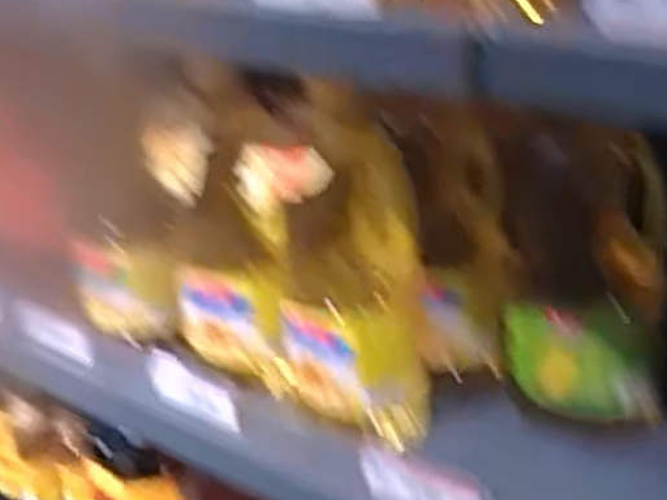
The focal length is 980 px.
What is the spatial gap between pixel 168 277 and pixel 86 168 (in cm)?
11.8

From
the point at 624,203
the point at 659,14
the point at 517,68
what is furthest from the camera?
the point at 624,203

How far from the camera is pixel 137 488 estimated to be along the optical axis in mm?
1056

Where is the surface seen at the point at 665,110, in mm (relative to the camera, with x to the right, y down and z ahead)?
(152, -64, 437)

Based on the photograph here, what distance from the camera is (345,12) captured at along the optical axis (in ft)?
1.830

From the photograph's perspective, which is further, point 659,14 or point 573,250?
point 573,250

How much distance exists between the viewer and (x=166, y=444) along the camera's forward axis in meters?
0.826

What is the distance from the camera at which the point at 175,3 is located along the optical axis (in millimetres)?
685

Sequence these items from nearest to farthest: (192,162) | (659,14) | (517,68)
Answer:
(659,14) < (517,68) < (192,162)

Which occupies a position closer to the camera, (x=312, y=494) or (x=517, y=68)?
(x=517, y=68)

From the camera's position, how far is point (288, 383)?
80.6cm

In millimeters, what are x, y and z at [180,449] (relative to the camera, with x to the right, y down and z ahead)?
(-123, 163, 818)

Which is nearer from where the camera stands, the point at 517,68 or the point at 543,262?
the point at 517,68

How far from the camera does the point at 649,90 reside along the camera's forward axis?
0.439 meters

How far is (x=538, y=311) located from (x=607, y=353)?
59 mm

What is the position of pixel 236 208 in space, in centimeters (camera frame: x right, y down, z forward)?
(-7.4, -3.2, 77.3)

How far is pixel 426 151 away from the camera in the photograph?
0.769m

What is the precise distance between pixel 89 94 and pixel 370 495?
16.05 inches

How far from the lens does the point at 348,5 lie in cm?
55.5

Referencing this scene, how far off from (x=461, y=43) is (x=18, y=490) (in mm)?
939

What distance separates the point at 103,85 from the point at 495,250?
35.5 centimetres

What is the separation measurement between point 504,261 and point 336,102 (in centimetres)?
20.3

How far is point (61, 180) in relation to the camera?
2.881ft
